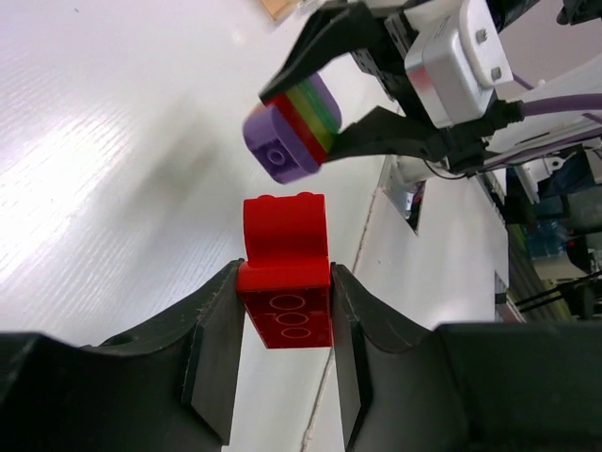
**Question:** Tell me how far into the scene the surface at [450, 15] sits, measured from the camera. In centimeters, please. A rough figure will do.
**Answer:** About 18 centimeters.

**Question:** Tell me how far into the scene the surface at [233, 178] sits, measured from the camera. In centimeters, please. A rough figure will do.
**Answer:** About 39 centimeters.

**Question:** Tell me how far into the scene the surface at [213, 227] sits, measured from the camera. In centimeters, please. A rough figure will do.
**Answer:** About 35 centimeters.

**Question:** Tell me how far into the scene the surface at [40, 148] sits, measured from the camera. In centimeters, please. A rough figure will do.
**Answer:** About 26 centimeters.

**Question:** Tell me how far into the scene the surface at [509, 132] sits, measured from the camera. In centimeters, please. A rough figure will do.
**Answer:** About 51 centimeters.

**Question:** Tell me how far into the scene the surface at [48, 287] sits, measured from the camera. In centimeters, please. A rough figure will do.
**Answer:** About 25 centimeters.

